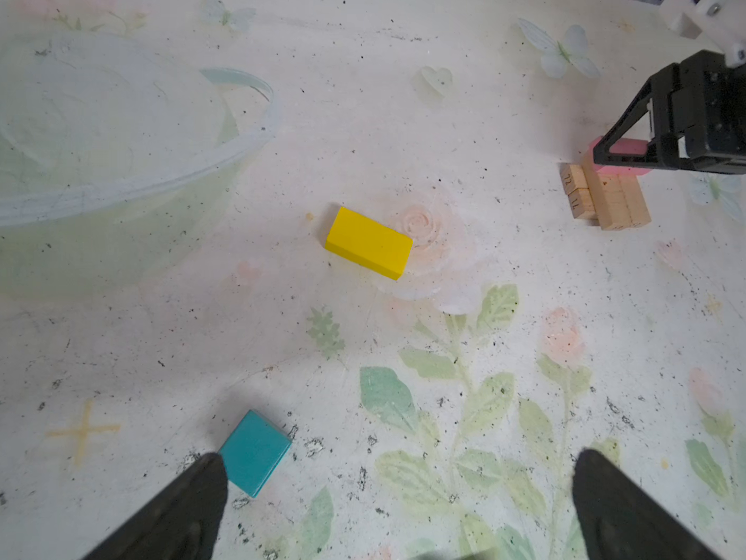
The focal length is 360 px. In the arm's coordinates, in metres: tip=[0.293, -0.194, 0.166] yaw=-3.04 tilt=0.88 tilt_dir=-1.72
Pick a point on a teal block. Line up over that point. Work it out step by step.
Teal block: pixel (254, 449)
Where the gripper would land: (332, 445)
Gap right in the image: about -0.045 m
Gap up in the image: about 0.001 m
Image right, in the arm's axes = (cos(yaw), sin(yaw)) = (cos(-3.04), sin(-3.04)) = (-0.995, -0.101)
Image up, in the arm's axes = (-sin(yaw), cos(yaw)) = (0.101, -0.995)
Move = gap right * image right + gap up * image up = -0.045 * (-0.995, -0.101) + 0.001 * (0.101, -0.995) = (0.045, 0.004) m
New position = tip + move = (0.293, -0.194) + (0.045, 0.004) = (0.338, -0.190) m
Distance to move = sqrt(0.045^2 + 0.004^2) = 0.045 m
Lined up before the move (within 0.02 m)? 0.045 >= 0.02, so no
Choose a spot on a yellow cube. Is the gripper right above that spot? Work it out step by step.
Yellow cube: pixel (360, 238)
Where the gripper would land: (332, 445)
Gap right in the image: about 0.010 m
Gap up in the image: about 0.131 m
Image right, in the arm's axes = (cos(yaw), sin(yaw)) = (cos(-3.04), sin(-3.04)) = (-0.995, -0.101)
Image up, in the arm's axes = (-sin(yaw), cos(yaw)) = (0.101, -0.995)
Move = gap right * image right + gap up * image up = 0.010 * (-0.995, -0.101) + 0.131 * (0.101, -0.995) = (0.003, -0.131) m
New position = tip + move = (0.293, -0.194) + (0.003, -0.131) = (0.296, -0.325) m
Distance to move = sqrt(0.003^2 + (-0.131)^2) = 0.131 m
Lined up (within 0.02 m)? 0.131 >= 0.02, so no
